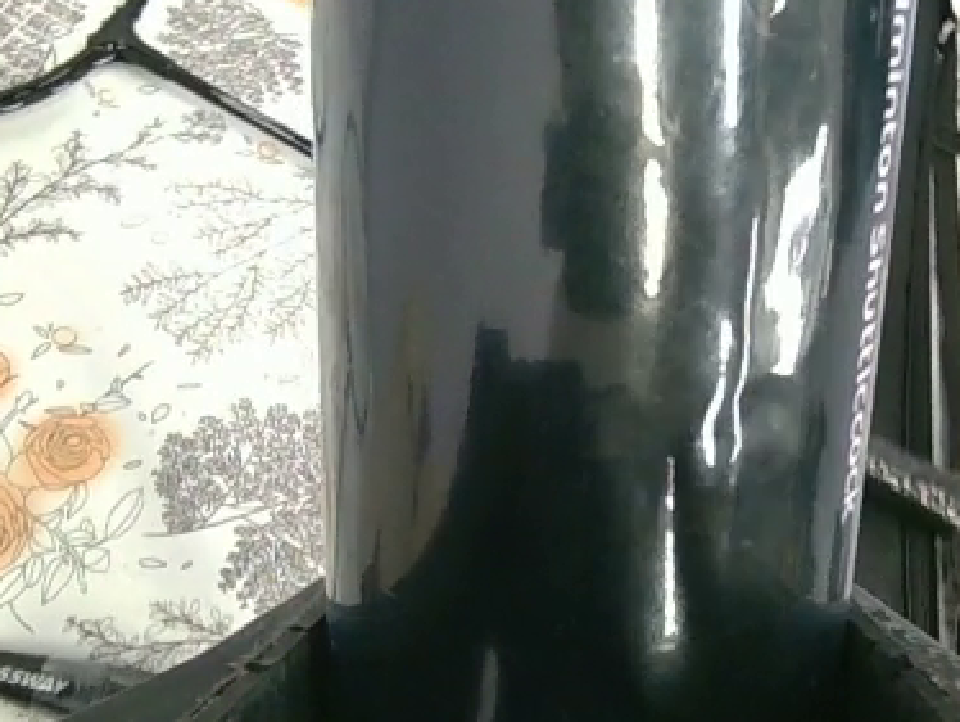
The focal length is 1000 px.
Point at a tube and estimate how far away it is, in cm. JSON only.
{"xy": [607, 181], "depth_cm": 8.7}
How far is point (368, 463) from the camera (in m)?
0.10
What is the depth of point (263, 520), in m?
0.37
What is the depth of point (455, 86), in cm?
8.7
